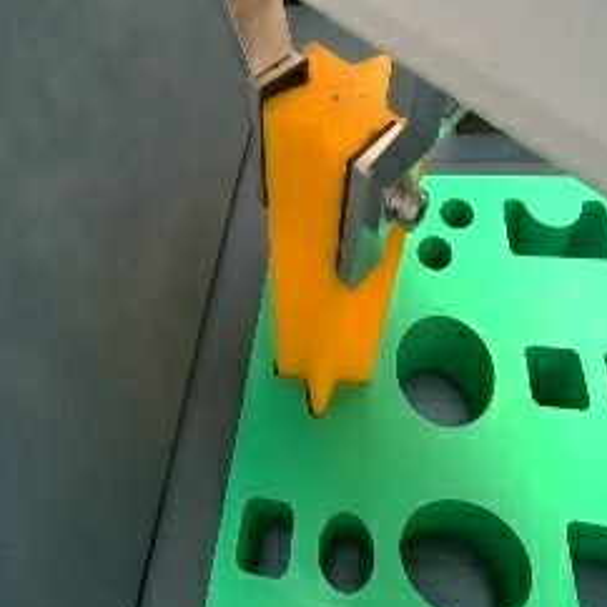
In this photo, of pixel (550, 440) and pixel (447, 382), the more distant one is pixel (447, 382).
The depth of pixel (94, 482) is twenty-two centimetres.
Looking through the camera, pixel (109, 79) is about thirty centimetres away.
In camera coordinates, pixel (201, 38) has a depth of thirty-nine centimetres.
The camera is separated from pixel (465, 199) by twenty-seven centimetres.
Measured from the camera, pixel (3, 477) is nineteen centimetres away.
